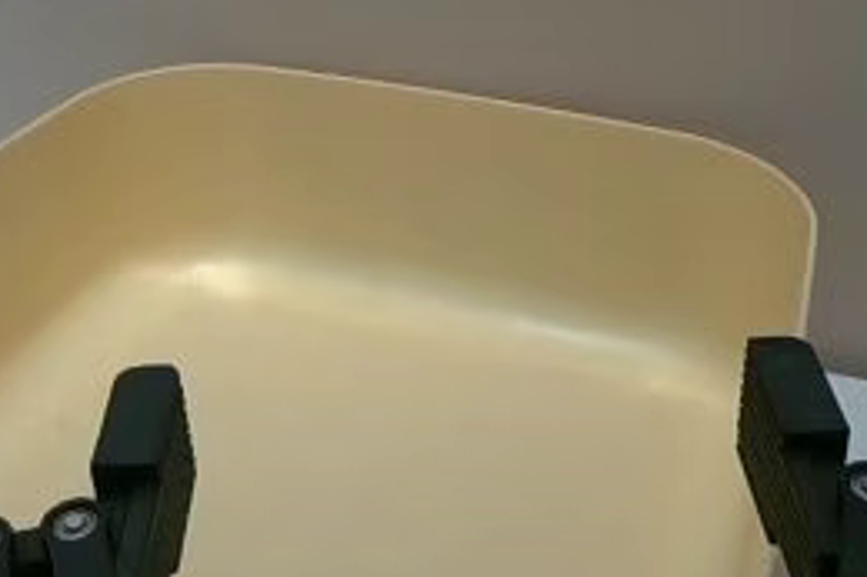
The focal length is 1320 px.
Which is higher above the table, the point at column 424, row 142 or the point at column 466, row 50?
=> The point at column 466, row 50
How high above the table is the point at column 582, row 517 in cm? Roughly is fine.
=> Approx. 0 cm
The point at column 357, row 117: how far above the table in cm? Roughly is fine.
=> Approx. 7 cm
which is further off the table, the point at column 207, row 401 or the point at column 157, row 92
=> The point at column 157, row 92
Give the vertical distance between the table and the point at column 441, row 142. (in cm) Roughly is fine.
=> Approx. 6 cm
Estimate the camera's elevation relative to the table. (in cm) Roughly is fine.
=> Approx. 29 cm
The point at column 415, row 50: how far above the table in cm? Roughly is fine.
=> Approx. 9 cm
